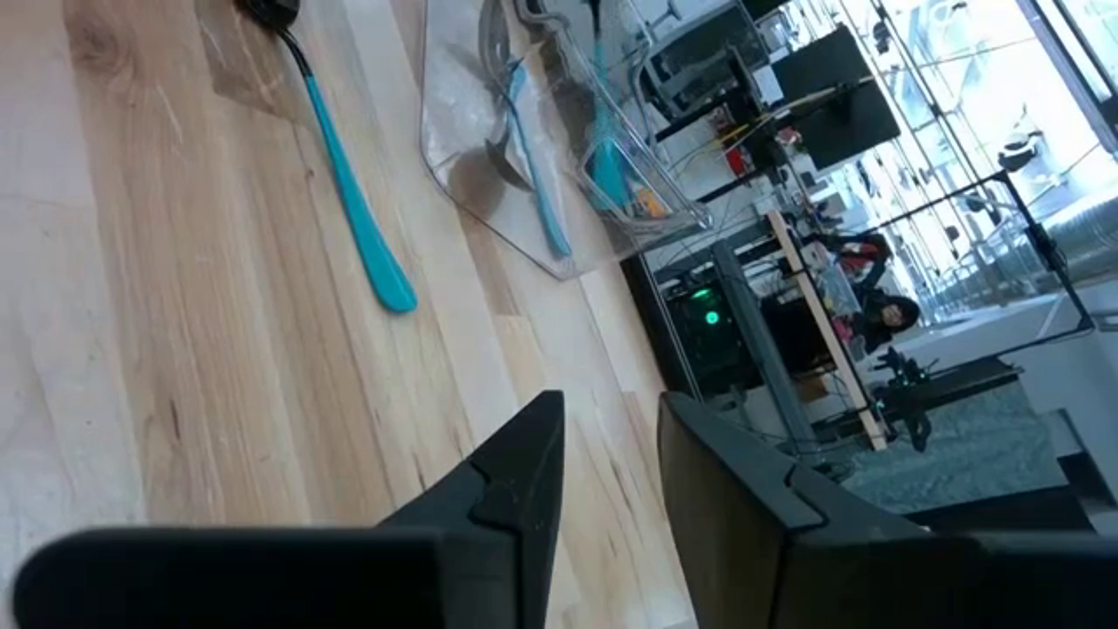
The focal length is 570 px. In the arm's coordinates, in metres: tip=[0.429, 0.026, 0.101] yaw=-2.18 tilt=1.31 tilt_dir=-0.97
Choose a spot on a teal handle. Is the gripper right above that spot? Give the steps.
Teal handle: at (393, 290)
Spot straight below the gripper: (264, 559)
Offset right in the picture ~ 0.012 m
Offset up in the picture ~ 0.118 m
Picture right, in the arm's axes = (cos(yaw), sin(yaw)) = (cos(-2.18), sin(-2.18)) = (-0.572, -0.820)
Picture up, in the arm's axes = (-sin(yaw), cos(yaw)) = (0.820, -0.572)
Move = offset right * picture right + offset up * picture up = 0.012 * (-0.572, -0.820) + 0.118 * (0.820, -0.572) = (0.090, -0.077) m
New position = tip + move = (0.429, 0.026) + (0.090, -0.077) = (0.519, -0.051) m
Distance to move = sqrt(0.090**2 + (-0.077)**2) = 0.118 m
Lined up (within 0.02 m)? 0.118 >= 0.02, so no
